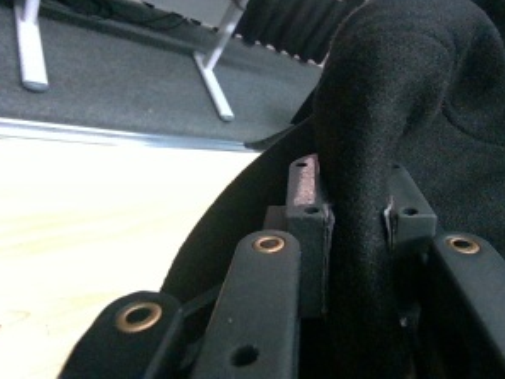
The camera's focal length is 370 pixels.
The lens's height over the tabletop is 35.5cm.
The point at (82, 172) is 0.0cm above the tabletop.
